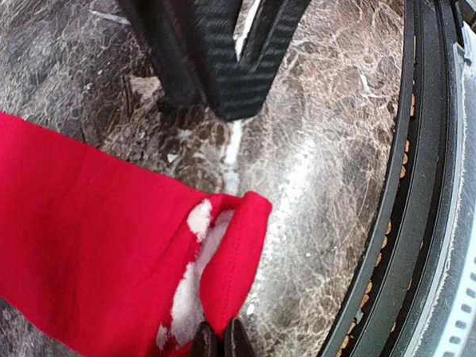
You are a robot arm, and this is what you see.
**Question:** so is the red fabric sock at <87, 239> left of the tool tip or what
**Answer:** Yes.

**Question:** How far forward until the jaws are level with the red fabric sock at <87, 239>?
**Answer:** The red fabric sock at <87, 239> is 2 cm ahead.

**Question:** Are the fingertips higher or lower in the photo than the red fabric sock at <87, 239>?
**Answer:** The fingertips are lower in the photo.

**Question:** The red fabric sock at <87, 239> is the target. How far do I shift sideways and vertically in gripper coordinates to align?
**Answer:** In the gripper's own frame, pointing the fingers straight at the red fabric sock at <87, 239> calls for a shift of 5 cm left and 3 cm up.

